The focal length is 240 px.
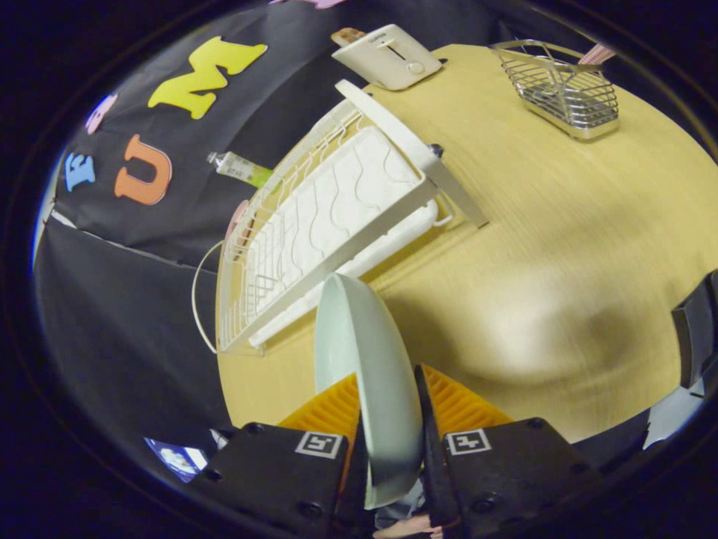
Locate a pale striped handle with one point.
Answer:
(597, 54)

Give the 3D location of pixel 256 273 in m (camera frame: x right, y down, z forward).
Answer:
(-0.199, 0.008, 0.437)

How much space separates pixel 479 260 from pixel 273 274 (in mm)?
319

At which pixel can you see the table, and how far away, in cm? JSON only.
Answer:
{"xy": [565, 247], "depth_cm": 12.7}

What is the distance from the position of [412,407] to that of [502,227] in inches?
6.46

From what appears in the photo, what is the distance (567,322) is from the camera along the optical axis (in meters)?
0.11

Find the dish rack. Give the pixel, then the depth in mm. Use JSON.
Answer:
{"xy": [326, 224], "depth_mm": 314}

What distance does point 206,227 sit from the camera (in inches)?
32.39

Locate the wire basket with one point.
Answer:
[565, 90]

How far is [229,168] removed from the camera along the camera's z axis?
0.44m

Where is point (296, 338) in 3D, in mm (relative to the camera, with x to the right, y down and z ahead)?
(-90, 109, 317)

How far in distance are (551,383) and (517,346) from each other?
4.4cm

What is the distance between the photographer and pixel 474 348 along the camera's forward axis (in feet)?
0.51

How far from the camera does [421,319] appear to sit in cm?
19.7

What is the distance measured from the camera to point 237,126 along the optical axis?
1.731 ft

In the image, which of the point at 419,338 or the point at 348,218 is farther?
the point at 348,218

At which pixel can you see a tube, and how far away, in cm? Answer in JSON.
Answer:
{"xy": [240, 168], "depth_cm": 45.3}

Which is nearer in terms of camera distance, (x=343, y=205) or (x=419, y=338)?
(x=419, y=338)

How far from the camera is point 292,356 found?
1.029 feet

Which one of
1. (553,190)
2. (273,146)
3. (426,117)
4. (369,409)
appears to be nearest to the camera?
(369,409)

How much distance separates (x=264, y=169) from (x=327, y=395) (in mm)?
556

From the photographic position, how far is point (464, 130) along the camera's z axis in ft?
0.73

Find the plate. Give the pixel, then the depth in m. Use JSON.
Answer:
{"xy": [364, 351], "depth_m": 0.099}
